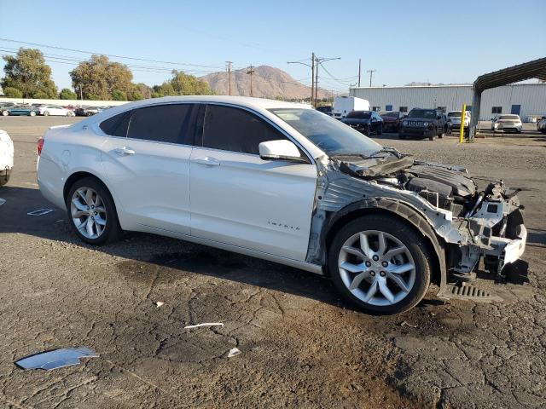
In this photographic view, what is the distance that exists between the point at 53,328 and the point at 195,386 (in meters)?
1.33

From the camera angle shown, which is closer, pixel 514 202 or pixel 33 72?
pixel 514 202

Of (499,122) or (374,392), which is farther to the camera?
(499,122)

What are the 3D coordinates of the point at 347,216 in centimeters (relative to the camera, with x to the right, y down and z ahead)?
(60, 10, 362)

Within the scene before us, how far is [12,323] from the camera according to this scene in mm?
3363

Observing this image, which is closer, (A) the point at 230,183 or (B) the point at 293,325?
(B) the point at 293,325

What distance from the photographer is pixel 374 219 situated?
349cm

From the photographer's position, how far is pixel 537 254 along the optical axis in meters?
5.00

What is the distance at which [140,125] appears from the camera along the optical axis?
484 cm

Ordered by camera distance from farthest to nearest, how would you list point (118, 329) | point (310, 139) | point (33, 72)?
point (33, 72) > point (310, 139) > point (118, 329)

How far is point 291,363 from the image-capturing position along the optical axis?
291cm

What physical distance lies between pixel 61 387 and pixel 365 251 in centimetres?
226

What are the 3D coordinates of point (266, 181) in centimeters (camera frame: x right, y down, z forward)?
(-5, -19, 389)

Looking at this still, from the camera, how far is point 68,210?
5266 millimetres

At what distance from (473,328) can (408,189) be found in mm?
1198

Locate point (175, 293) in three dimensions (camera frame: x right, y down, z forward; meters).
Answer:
(-0.85, 0.78, 3.94)

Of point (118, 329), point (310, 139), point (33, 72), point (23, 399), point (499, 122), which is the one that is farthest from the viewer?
point (33, 72)

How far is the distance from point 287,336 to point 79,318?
1.60 meters

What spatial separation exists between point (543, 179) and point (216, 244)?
8855 mm

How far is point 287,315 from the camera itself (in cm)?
356

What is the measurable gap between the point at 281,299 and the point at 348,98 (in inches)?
1349

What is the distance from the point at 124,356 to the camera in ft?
9.71

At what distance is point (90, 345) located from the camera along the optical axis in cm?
309
